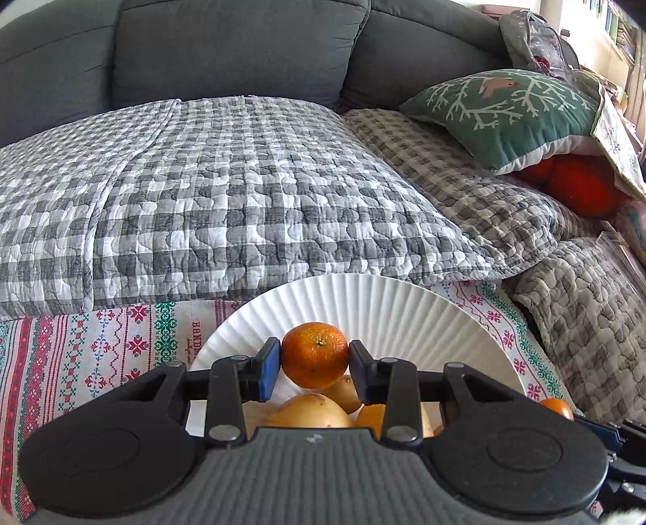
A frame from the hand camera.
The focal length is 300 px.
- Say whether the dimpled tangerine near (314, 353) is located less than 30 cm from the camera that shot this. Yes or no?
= yes
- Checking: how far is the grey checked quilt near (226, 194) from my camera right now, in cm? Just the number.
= 24.6
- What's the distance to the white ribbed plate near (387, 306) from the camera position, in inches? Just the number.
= 8.3
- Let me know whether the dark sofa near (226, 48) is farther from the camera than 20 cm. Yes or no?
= yes
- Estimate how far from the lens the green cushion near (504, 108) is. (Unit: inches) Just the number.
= 12.3
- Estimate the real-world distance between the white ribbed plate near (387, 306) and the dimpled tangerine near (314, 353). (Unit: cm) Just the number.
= 9.0
